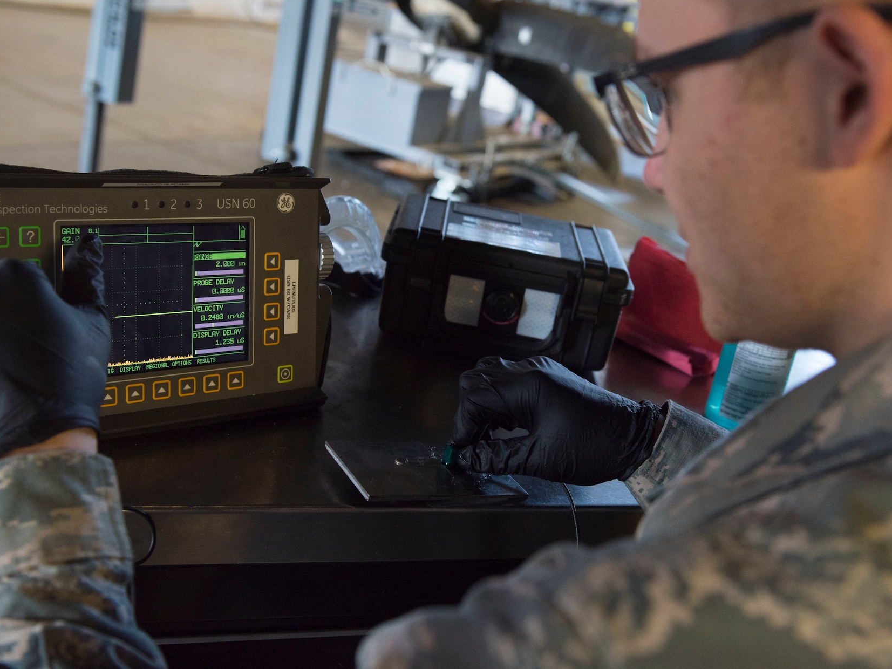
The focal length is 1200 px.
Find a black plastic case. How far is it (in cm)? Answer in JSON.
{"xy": [502, 275], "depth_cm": 102.8}
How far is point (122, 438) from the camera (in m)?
0.81
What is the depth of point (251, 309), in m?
0.86
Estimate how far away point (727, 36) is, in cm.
60.5
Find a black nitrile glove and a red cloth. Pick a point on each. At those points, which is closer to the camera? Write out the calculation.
Black nitrile glove: at (551, 424), depth: about 86.0 cm
Red cloth: at (667, 313), depth: about 111.7 cm
Compare the depths: 86.0 < 111.7
Answer: black nitrile glove
